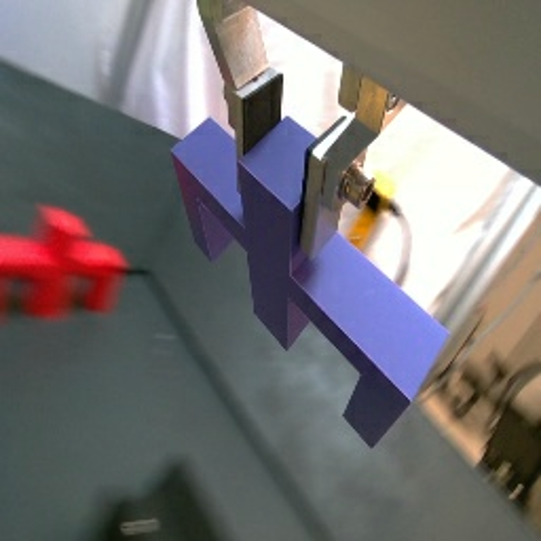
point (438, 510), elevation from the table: 3.7 in
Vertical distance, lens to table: 12.3 in
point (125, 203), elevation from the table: 2.7 in
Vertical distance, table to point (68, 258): 2.7 in
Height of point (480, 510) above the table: 4.8 in
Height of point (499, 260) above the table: 12.9 in
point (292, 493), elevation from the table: 0.0 in
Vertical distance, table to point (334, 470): 1.7 in
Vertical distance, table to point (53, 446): 0.0 in
